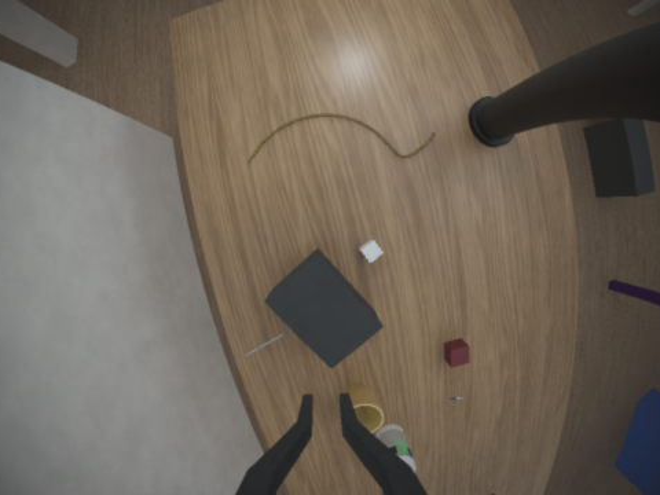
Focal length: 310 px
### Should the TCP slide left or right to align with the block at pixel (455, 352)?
Right.

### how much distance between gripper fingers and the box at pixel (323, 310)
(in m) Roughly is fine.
Roughly 0.27 m.

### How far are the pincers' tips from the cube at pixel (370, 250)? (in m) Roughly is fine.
Roughly 0.33 m.

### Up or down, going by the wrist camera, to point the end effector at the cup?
Down.

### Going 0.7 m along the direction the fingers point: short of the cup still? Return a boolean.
False

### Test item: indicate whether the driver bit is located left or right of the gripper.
Left.

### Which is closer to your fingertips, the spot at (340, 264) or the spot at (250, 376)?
The spot at (340, 264).

